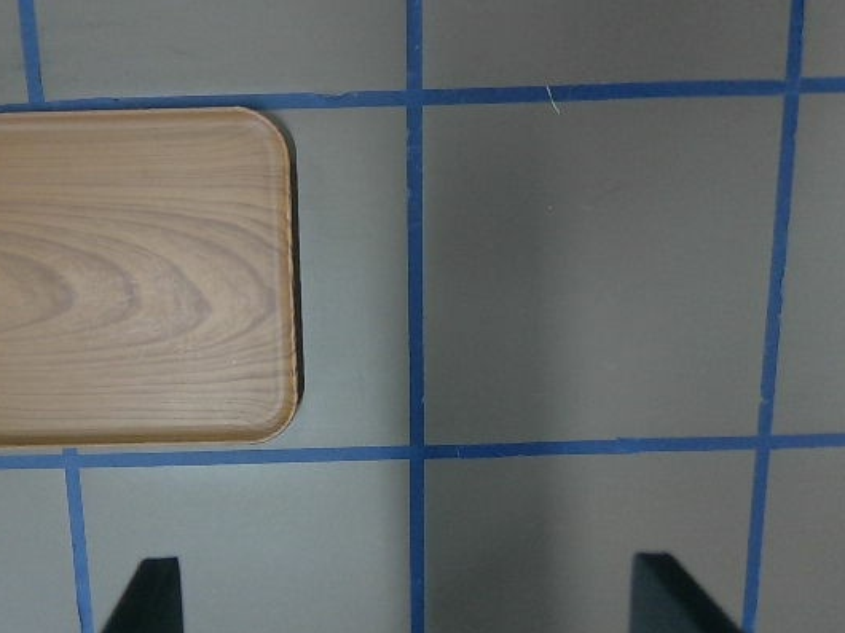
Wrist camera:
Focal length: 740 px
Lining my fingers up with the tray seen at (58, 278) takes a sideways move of 203 mm to the left.
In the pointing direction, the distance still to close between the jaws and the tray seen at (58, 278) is 338 mm.
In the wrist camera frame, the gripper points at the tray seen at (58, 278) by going up.
